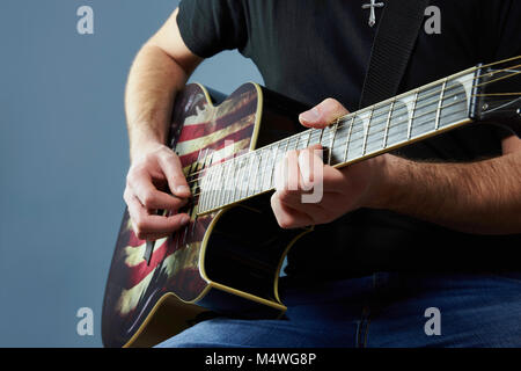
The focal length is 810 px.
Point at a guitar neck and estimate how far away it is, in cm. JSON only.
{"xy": [349, 137], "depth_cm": 108.9}
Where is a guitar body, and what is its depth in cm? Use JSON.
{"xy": [211, 239], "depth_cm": 131.7}
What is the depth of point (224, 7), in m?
1.631
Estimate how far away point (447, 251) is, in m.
1.293
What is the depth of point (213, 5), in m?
1.641
